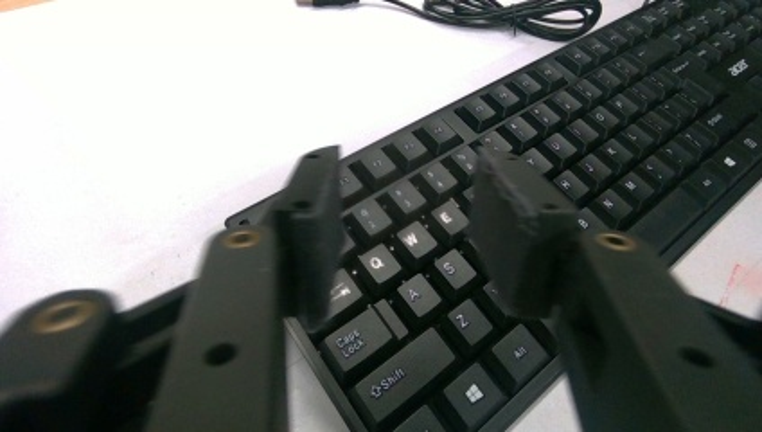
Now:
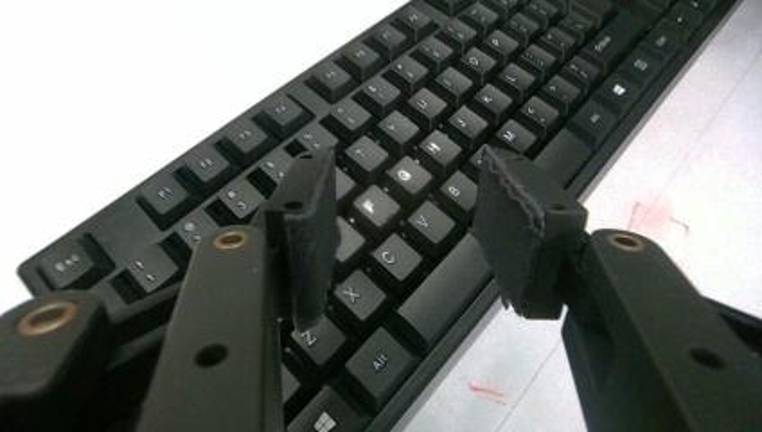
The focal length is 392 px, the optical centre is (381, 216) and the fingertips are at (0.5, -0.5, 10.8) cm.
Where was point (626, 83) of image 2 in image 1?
[736, 157]
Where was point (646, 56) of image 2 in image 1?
[755, 137]
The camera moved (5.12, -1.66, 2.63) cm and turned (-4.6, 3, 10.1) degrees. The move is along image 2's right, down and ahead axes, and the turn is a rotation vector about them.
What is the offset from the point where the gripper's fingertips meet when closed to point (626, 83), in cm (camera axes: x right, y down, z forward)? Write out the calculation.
Same point in image 1: (736, 157)
Lens distortion: small
With the camera's turn undone = (736, 157) rotated by (4.6, -3, -10.1) degrees = (689, 69)
Shift in x = 689 - 626 = 63 px
Pixels from centre = 689 - 381 = 308 px
Depth = (focal length * move right - pixels from centre * move ahead) / shift = (392 * 5.12 - 308 * 2.63) / 63 = (2007.04 - 810.04) / 63 = 1197 / 63 = 19.0 cm
Right of the camera = (x - centre x) * depth / focal length = (626 - 381) * 19.0 / 392 = 11.9 cm
Down from the camera = (y - centre y) * depth / focal length = (83 - 216) * 19.0 / 392 = -6.4 cm
Offset = (right, down, depth) - fingertips = (11.9, -6.4, 19.0) - (0.5, -0.5, 10.8) = (11.4, -5.9, 8.2) cm
Would closing now pinch that exact spot? no
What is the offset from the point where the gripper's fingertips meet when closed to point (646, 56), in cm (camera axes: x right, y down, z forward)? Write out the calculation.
Same point in image 1: (755, 137)
Lens distortion: small
With the camera's turn undone = (755, 137) rotated by (4.6, -3, -10.1) degrees = (705, 46)
Shift in x = 705 - 646 = 59 px
Pixels from centre = 705 - 381 = 324 px
Depth = (focal length * move right - pixels from centre * move ahead) / shift = (392 * 5.12 - 324 * 2.63) / 59 = (2007.04 - 852.12) / 59 = 1154.92 / 59 = 19.6 cm
Right of the camera: about 13.4 cm
Down from the camera: about -8.1 cm
Offset = (right, down, depth) - fingertips = (13.4, -8.1, 19.6) - (0.5, -0.5, 10.8) = (12.9, -7.6, 8.8) cm
Would closing now pinch that exact spot? no
